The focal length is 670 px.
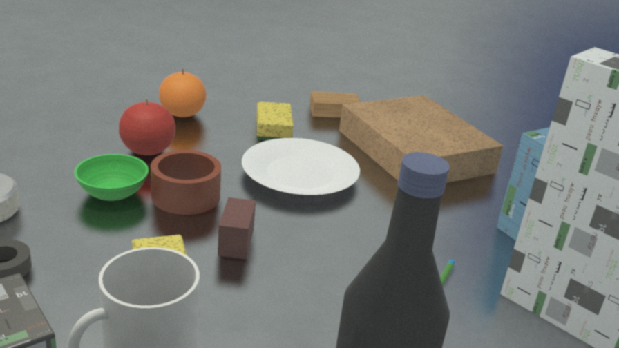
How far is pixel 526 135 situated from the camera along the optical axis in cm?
86.8

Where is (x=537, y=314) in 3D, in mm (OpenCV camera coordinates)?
(264, 163, 780)

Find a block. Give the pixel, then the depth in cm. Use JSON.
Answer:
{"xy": [236, 228], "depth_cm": 80.0}

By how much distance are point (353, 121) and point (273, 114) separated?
134 millimetres

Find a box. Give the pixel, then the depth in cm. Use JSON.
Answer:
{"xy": [418, 132], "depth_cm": 107.6}

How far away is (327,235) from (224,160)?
0.238 metres

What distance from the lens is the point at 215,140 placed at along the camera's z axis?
1092 mm

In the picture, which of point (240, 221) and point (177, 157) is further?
point (177, 157)

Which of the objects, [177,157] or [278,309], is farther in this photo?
[177,157]

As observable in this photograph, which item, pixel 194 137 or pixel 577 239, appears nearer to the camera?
pixel 577 239

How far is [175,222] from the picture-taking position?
2.868 feet

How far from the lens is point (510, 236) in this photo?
92.2 cm

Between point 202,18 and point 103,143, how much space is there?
2.348 ft

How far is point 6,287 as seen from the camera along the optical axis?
0.432 m

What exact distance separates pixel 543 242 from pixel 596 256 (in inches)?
2.31

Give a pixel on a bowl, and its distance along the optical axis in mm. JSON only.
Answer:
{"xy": [111, 175], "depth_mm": 945}

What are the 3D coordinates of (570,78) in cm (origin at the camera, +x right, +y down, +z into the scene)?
(26.1, -9.5, 67.2)

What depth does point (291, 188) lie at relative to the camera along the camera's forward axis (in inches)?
37.71

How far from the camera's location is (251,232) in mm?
843

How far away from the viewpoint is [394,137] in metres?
1.051
